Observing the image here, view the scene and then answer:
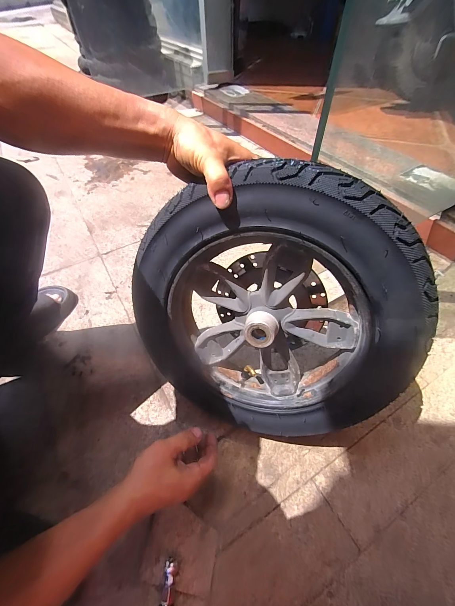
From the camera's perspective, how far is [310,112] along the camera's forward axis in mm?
1121

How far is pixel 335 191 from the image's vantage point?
0.847 ft

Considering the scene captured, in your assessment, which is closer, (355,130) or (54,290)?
(54,290)

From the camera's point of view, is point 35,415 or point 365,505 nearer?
point 365,505

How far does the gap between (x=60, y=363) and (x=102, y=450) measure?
211 millimetres

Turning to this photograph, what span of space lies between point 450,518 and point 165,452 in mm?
419

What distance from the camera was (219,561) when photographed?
367mm

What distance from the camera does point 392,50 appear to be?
3.303 ft

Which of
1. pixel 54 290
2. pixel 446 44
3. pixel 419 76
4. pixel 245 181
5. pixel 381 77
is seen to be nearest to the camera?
pixel 245 181

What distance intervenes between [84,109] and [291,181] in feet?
0.708

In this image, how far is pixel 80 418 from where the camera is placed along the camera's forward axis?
1.620 feet

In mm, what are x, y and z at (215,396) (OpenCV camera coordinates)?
(-19, 151, 430)

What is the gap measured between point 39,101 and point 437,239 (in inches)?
33.59

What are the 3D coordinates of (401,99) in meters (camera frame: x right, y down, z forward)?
(0.700, -0.822, 1.072)

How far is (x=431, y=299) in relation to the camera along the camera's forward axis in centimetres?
27.9

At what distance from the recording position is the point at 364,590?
34.4cm

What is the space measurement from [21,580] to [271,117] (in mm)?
1426

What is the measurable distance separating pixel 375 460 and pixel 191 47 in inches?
79.25

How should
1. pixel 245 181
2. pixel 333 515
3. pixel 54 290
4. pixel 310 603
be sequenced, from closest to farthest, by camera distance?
pixel 245 181, pixel 310 603, pixel 333 515, pixel 54 290

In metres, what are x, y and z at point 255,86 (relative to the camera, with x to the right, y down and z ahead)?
(0.144, -1.133, 1.390)

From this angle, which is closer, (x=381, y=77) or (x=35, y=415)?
(x=35, y=415)

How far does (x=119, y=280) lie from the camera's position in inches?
27.66

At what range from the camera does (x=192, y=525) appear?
1.285 feet
